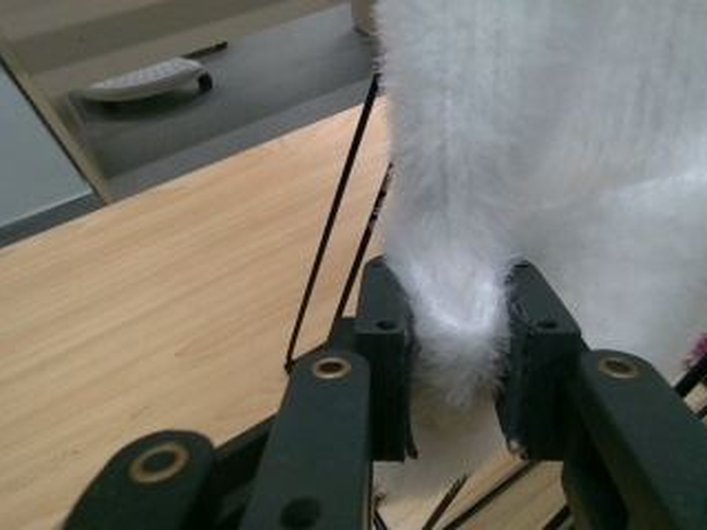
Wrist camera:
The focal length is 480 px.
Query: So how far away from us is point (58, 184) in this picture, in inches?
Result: 50.8
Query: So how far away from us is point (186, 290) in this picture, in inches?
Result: 13.7
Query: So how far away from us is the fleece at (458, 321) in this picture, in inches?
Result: 3.3
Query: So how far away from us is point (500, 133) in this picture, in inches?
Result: 3.2
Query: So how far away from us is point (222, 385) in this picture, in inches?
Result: 11.5
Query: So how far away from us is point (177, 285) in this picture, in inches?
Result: 13.8
